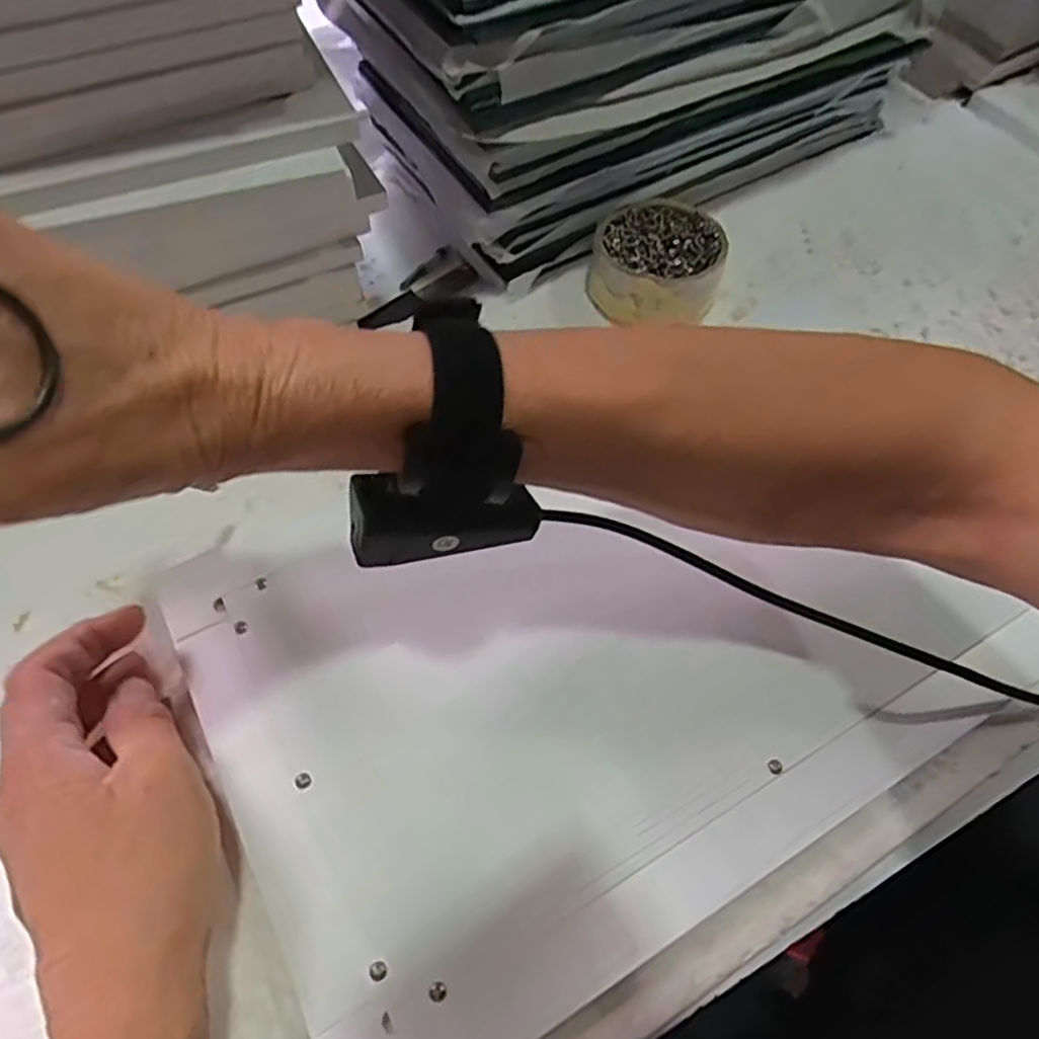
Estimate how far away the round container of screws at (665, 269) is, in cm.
47.3
